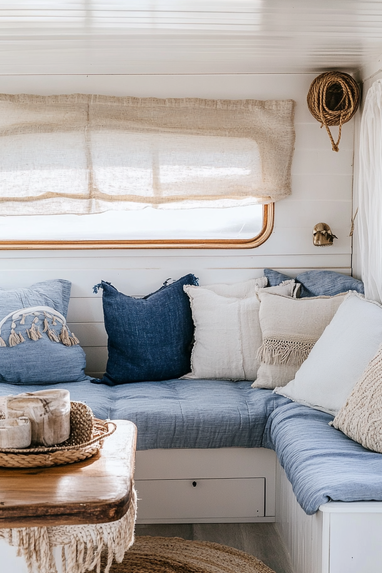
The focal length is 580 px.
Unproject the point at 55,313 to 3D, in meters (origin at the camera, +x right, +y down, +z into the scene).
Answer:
(-0.74, 0.15, 3.20)

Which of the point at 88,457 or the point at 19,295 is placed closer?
the point at 88,457

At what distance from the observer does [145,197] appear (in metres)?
3.43

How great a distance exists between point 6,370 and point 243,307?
1.30 meters

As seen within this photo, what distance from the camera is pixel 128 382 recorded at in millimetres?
3213

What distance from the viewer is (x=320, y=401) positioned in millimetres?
2564

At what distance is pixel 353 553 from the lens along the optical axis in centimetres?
176

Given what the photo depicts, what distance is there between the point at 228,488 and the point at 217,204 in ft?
5.32

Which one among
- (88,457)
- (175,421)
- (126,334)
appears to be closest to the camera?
(88,457)

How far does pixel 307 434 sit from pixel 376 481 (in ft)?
1.60

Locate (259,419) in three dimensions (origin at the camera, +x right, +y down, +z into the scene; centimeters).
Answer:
(31, 60, 265)

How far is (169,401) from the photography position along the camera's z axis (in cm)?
278

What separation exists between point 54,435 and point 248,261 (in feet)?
7.06

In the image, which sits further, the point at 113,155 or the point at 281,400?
the point at 113,155

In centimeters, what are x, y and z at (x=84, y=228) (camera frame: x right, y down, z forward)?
(-64, -35, 354)

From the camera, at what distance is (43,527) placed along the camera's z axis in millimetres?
1354

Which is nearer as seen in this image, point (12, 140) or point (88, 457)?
point (88, 457)

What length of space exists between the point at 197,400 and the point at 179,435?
0.68ft

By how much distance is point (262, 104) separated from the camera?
3454mm

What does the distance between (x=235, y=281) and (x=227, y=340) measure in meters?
0.49

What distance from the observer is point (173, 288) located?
3349 millimetres

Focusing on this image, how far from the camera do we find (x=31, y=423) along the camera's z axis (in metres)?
1.59

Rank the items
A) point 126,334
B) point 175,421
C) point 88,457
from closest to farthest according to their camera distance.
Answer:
point 88,457
point 175,421
point 126,334
